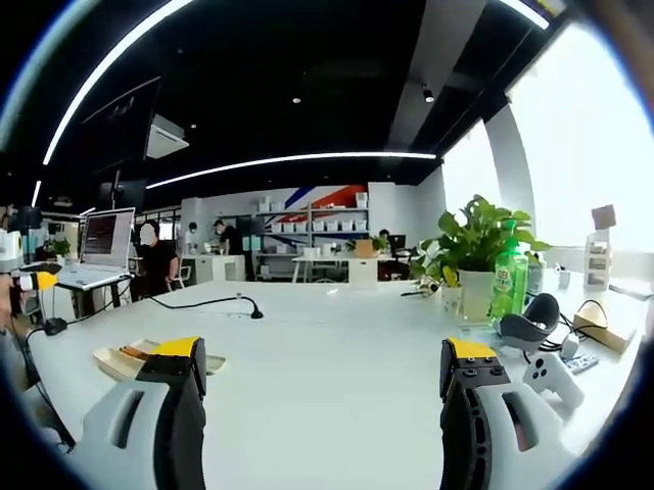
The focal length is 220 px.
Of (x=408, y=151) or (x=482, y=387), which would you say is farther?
(x=408, y=151)

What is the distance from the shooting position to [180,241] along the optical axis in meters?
4.23

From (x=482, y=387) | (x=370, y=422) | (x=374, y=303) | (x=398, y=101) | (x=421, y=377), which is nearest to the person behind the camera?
(x=482, y=387)

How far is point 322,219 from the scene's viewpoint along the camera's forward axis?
5097 millimetres

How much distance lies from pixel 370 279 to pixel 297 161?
10.321 feet

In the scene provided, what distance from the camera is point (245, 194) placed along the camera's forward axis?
17.621 ft

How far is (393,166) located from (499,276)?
15.514 ft

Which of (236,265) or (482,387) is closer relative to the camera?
(482,387)

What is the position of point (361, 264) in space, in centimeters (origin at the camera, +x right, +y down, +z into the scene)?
(48.9, 27.8, 282.2)

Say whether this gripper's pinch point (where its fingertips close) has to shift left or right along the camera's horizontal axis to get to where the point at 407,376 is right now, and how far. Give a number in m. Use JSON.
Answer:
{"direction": "right", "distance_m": 0.122}

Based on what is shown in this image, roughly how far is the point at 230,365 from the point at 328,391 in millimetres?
181

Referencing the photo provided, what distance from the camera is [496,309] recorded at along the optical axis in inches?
15.55

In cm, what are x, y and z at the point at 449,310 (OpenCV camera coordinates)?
(36.6, 19.6, 53.5)

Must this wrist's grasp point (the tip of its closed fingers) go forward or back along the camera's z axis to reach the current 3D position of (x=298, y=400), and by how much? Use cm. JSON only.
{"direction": "forward", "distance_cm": 11.0}

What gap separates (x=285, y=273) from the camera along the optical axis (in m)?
5.16

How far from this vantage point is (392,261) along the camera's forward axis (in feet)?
10.59

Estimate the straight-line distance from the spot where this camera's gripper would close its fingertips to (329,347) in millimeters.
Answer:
324

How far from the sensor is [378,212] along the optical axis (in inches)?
196.46

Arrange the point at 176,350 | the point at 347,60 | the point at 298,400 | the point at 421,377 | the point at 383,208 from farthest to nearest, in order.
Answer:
the point at 383,208, the point at 347,60, the point at 421,377, the point at 298,400, the point at 176,350

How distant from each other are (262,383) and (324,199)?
5.13 metres

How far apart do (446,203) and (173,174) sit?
585.3 centimetres

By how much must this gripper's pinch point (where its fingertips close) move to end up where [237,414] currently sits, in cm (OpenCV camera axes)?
(-12.2, 16.3, 6.5)

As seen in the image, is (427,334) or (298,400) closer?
(298,400)

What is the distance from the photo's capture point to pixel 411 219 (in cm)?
490.2

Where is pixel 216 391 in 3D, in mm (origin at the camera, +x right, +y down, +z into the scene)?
(-160, 219, 234)

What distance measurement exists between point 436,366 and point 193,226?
17.615 feet

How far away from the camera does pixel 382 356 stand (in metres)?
0.35
